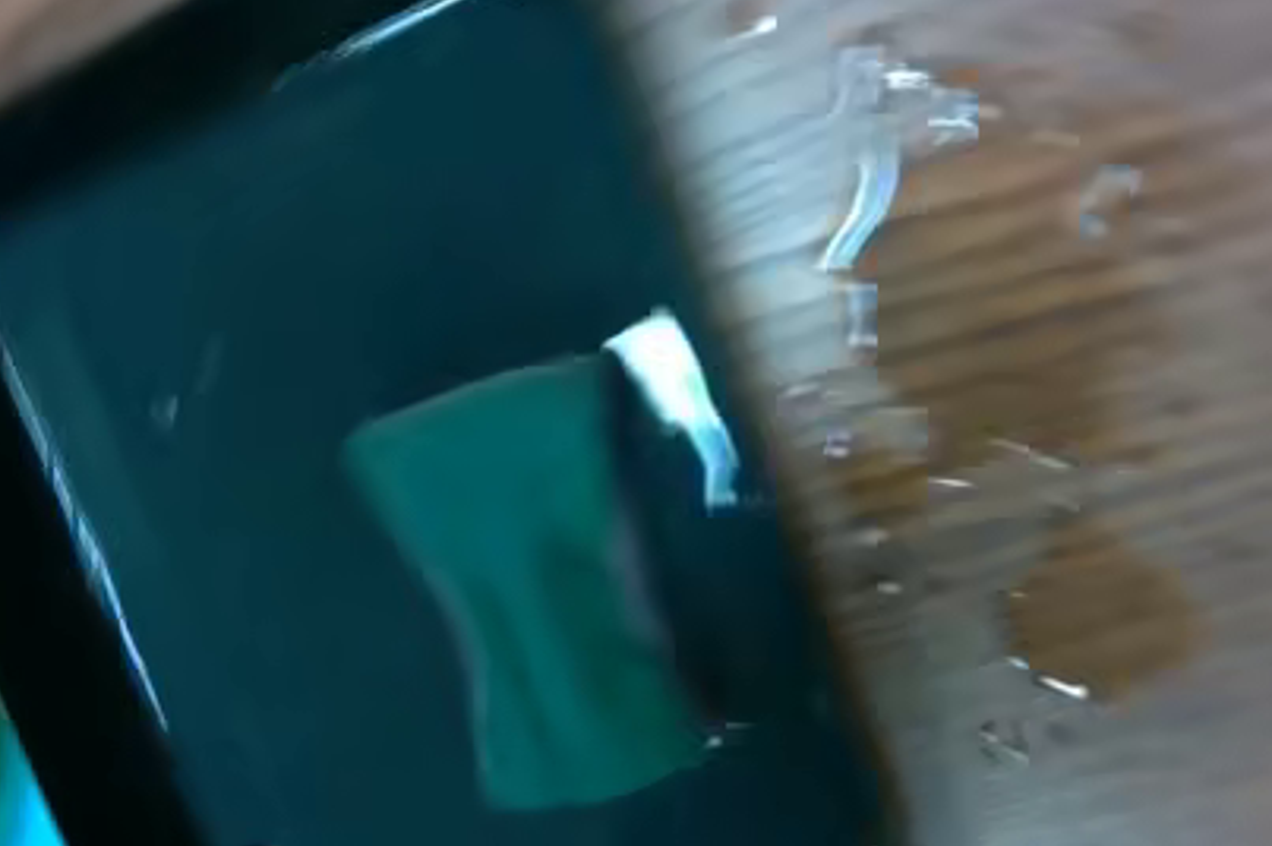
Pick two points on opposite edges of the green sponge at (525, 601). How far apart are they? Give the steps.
Real size ≈ 10.1 cm
Edge pixels: (473, 383), (575, 806)
Apparent size = √((575 - 473)² + (806 - 383)²) = 435 px
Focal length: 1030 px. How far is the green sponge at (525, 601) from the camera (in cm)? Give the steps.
Distance from the camera = focal length × real size / apparent size = 1030 × 10.1 / 435 = 23.9 cm
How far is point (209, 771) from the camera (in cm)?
27.3
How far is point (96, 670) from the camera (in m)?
0.262
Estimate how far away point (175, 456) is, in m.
0.257
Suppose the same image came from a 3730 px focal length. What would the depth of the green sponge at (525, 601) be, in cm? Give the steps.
Distance from the camera = focal length × real size / apparent size = 3730 × 10.1 / 435 = 86.6 cm
